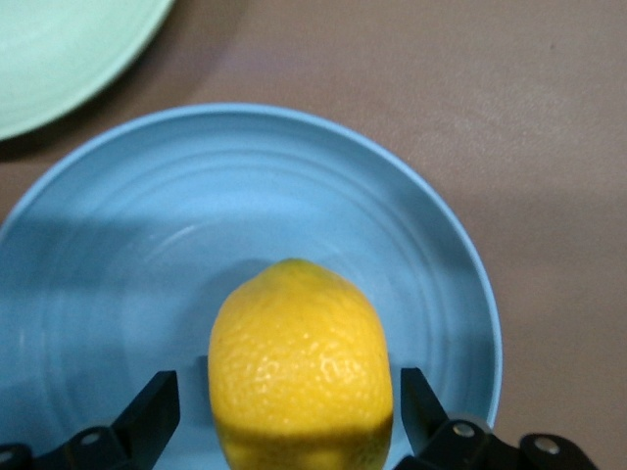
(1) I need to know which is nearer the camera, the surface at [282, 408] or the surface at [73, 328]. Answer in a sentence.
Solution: Of the surface at [282, 408] and the surface at [73, 328], the lower depth value goes to the surface at [282, 408].
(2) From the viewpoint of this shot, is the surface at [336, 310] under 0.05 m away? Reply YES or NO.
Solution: NO
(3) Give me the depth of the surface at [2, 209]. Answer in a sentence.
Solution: The photo places the surface at [2, 209] at a depth of 0.153 m.
